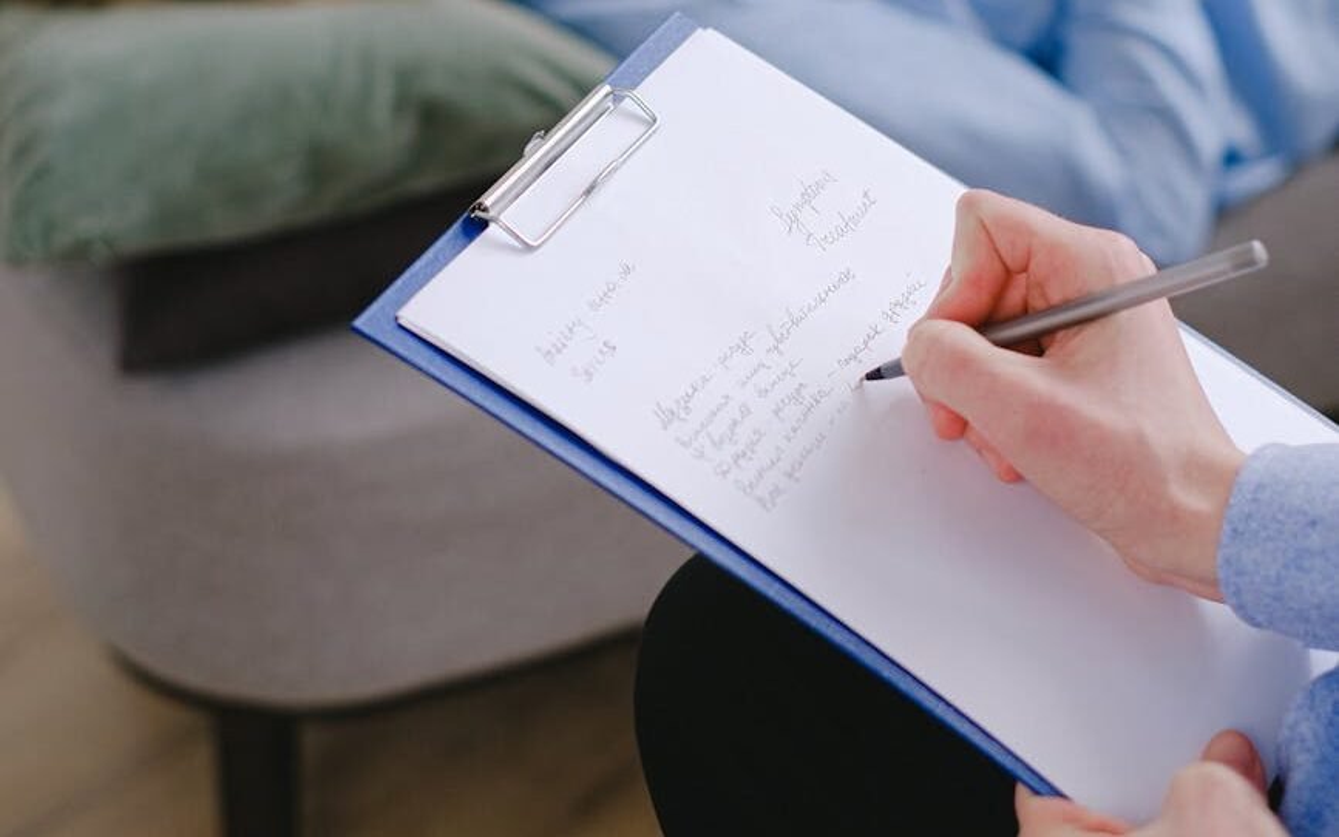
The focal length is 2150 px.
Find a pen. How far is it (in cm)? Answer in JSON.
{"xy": [1115, 300], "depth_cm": 63.0}
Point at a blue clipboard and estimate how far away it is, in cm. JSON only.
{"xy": [632, 484], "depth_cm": 64.0}
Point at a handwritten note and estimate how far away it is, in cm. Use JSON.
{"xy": [825, 457], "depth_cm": 66.4}
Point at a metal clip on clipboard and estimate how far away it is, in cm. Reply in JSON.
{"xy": [553, 153], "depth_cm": 68.1}
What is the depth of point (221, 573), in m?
0.934
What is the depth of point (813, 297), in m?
0.692
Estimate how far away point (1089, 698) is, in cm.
64.4
